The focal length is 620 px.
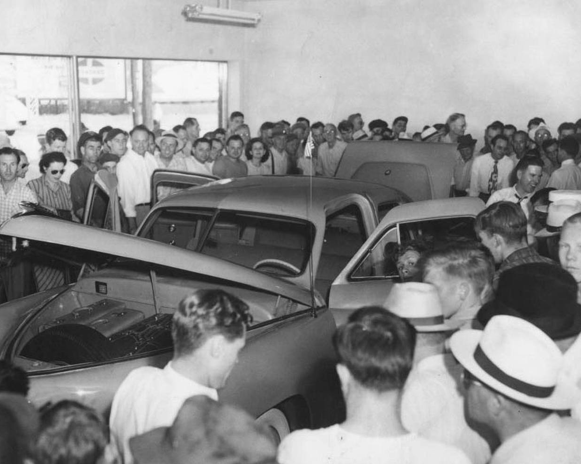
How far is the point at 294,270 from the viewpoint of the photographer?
13.9ft

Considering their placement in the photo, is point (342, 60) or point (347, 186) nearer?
point (347, 186)

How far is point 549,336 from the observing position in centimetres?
239

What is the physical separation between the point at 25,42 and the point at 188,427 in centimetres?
830

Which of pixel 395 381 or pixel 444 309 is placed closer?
pixel 395 381

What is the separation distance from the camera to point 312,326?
3.57 m

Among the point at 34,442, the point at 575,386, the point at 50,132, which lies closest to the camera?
the point at 34,442

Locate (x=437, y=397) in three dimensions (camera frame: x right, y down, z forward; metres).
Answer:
(0.53, 0.59, 2.25)

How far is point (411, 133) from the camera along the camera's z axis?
1248cm

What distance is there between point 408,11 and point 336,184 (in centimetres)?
830

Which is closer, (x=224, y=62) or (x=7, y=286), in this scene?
(x=7, y=286)

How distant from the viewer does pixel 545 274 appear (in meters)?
2.48

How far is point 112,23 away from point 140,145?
399 cm

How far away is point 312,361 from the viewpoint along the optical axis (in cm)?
344

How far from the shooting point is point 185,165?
7.77 metres

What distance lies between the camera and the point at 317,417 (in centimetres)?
345

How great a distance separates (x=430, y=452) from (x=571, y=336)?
2.96ft

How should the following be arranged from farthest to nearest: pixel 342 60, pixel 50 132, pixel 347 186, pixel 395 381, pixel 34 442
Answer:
pixel 342 60, pixel 50 132, pixel 347 186, pixel 395 381, pixel 34 442

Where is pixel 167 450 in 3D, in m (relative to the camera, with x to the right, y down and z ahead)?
(-0.34, 0.61, 1.75)

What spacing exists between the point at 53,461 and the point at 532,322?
1728mm

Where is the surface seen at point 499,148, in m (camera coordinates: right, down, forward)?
(2.61, -1.04, 7.77)

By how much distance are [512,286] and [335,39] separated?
36.2ft

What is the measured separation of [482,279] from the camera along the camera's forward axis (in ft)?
9.59
